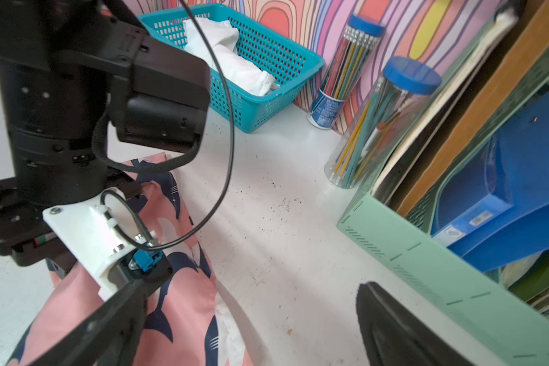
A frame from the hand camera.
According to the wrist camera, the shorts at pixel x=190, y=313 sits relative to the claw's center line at 6.0 inches down.
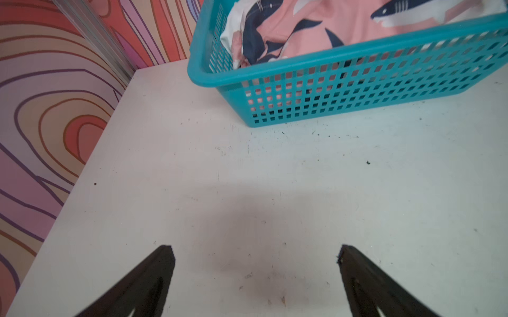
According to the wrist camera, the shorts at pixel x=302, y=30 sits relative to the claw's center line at 4.5 inches up.
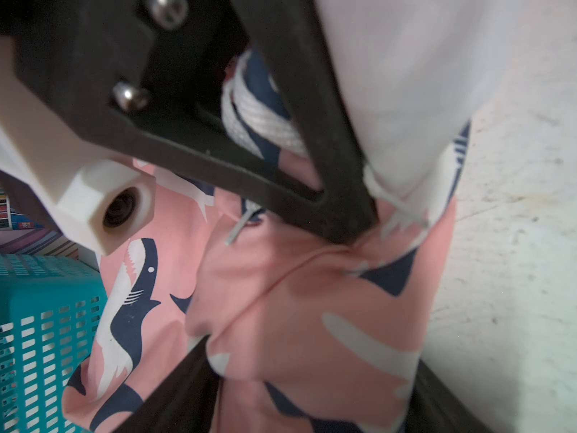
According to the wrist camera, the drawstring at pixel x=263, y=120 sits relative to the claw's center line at 3.2 inches up.
